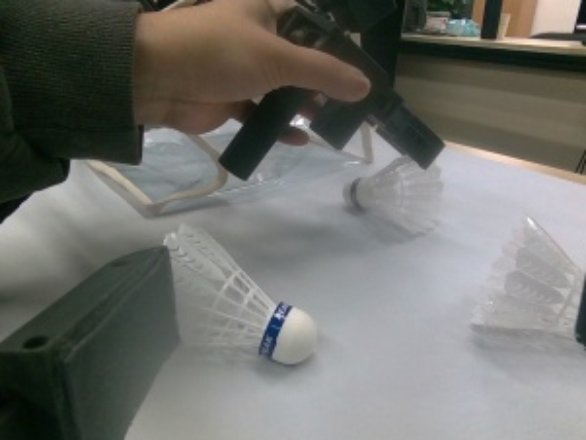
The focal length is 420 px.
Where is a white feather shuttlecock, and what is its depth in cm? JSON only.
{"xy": [530, 296], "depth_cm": 20.1}
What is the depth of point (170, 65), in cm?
21.2
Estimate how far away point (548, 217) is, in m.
0.356
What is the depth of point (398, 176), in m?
0.319
